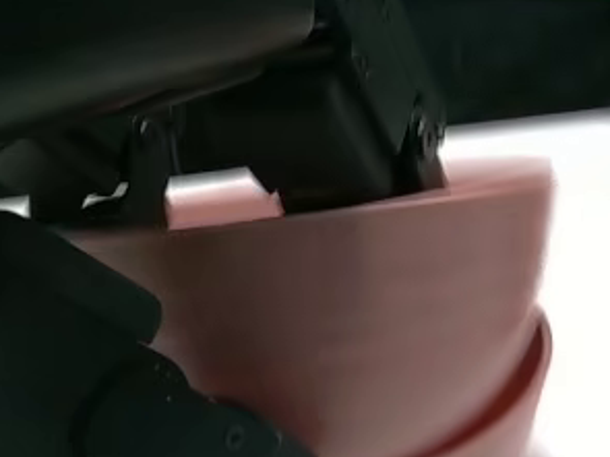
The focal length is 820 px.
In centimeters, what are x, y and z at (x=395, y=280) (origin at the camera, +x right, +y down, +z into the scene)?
(1.4, 0.8, 12.8)

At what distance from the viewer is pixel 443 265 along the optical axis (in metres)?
0.132

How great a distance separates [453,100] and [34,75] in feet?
2.880

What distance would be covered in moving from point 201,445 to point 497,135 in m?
0.515

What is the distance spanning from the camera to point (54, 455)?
0.305ft

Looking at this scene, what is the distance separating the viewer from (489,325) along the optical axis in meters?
0.145

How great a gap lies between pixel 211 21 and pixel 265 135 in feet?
0.155

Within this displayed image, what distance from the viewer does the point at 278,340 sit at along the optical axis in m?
0.128

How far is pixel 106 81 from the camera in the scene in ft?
0.228

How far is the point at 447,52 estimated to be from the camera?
0.893 metres

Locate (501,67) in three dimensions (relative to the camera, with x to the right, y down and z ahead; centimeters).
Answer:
(21.7, -17.8, 90.6)

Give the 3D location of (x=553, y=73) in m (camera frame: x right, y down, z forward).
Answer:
(0.279, -0.174, 0.917)

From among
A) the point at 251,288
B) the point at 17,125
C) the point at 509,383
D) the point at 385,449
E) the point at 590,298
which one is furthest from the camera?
the point at 590,298

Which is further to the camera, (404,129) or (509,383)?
(509,383)

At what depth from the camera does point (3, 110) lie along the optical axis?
63mm

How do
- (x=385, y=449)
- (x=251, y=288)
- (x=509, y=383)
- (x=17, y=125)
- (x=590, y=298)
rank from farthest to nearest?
(x=590, y=298) → (x=509, y=383) → (x=385, y=449) → (x=251, y=288) → (x=17, y=125)

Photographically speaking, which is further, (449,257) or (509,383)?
(509,383)

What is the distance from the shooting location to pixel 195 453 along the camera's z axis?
10.4 cm

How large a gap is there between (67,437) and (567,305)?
278 mm

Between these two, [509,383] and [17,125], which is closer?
[17,125]

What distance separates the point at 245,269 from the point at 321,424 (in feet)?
0.106

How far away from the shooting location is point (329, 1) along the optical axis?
0.112 meters
